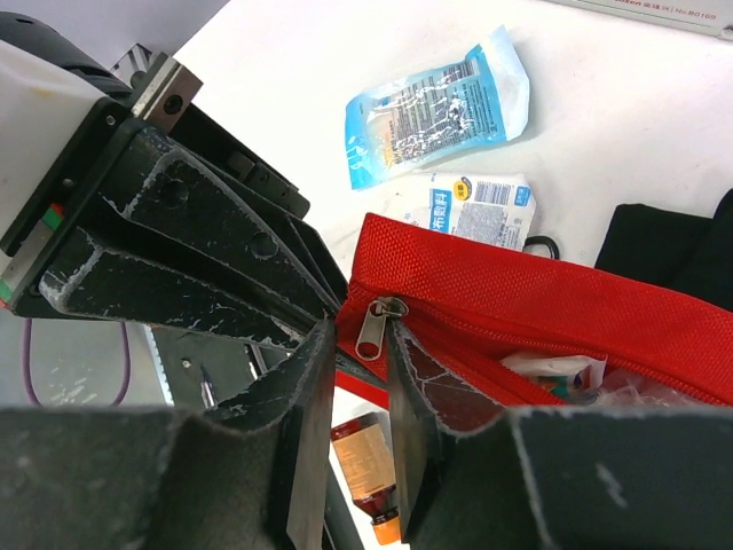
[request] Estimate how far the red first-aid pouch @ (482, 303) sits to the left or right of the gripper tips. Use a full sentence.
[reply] The off-center distance of the red first-aid pouch @ (482, 303) from the gripper centerline is 1.4 in right.
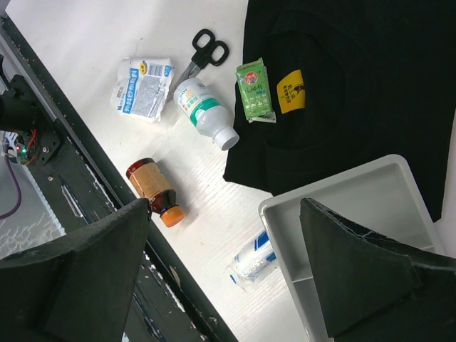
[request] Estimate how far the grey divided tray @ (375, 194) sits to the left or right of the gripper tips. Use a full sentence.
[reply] The off-center distance of the grey divided tray @ (375, 194) from the gripper centerline is 6.0 in right.
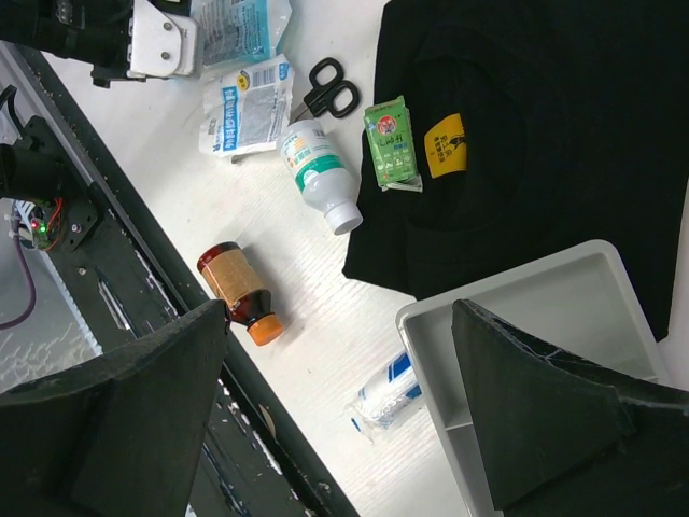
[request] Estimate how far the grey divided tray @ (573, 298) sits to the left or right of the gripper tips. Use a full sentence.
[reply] The off-center distance of the grey divided tray @ (573, 298) from the gripper centerline is 6.3 in right.
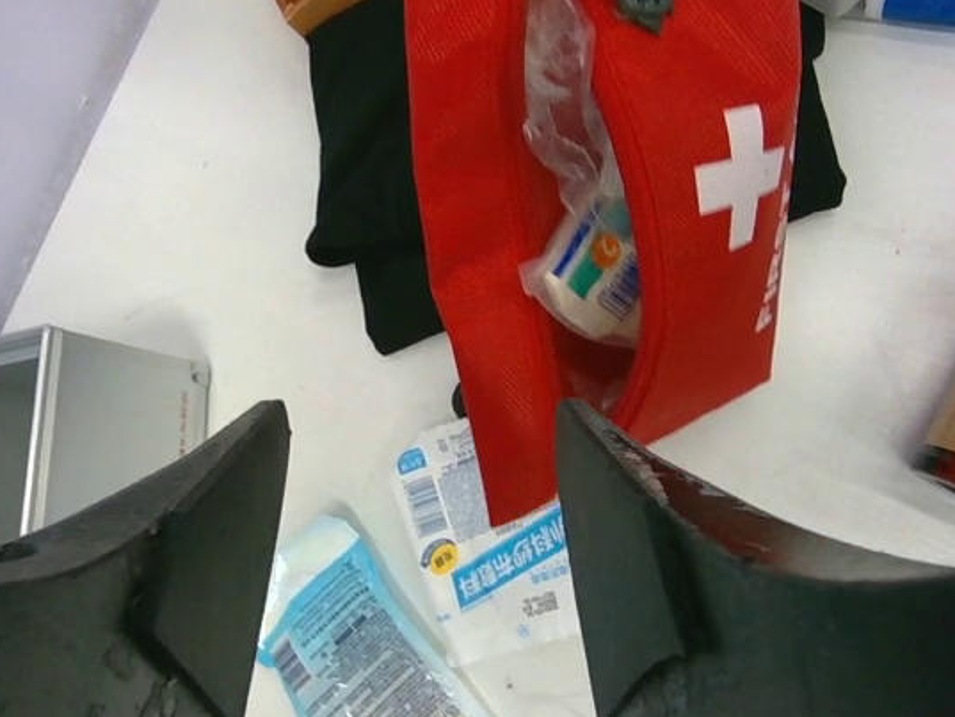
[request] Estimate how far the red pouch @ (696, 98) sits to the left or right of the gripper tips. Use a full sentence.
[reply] The off-center distance of the red pouch @ (696, 98) from the gripper centerline is 2.7 in right.
